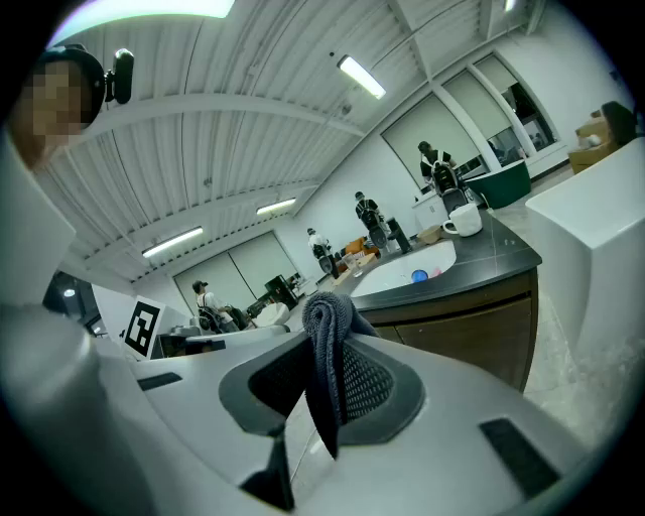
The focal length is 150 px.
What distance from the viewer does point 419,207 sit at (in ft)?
8.824

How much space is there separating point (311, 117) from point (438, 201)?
104.27 inches

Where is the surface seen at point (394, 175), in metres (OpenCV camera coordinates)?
(1.707, -1.966, 3.203)

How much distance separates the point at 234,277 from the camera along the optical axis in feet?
13.913

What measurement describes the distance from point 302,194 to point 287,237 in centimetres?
161.4

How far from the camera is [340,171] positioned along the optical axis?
3.957m

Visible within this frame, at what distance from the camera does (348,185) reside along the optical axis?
4.015m

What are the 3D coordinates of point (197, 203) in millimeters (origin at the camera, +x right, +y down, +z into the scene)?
(-2275, -986, 2194)

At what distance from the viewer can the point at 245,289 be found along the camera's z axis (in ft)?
14.258

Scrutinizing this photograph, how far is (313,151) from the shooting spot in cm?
297.6

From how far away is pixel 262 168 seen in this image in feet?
8.466

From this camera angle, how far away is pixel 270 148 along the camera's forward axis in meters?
2.202

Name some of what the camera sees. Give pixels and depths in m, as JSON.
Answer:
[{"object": "blue-grey cloth", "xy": [329, 339], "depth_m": 0.085}]

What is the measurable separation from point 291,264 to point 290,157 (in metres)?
3.558

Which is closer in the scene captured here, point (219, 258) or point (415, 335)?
point (415, 335)

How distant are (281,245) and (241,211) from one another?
204.6cm

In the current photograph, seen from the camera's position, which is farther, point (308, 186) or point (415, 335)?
point (308, 186)

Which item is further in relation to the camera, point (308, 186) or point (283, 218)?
point (283, 218)
